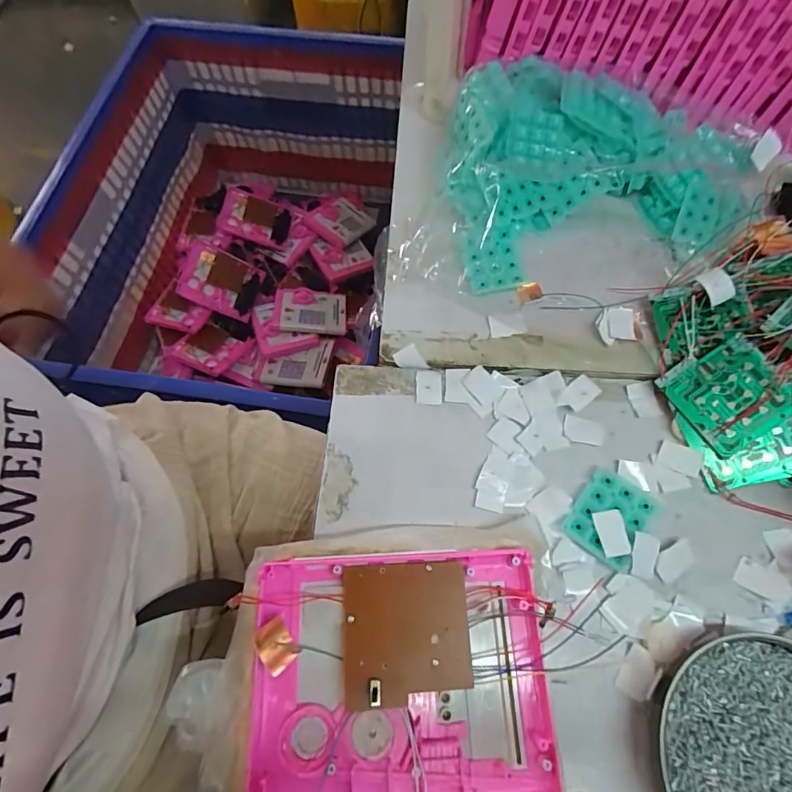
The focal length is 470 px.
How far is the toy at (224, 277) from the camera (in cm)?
104.8
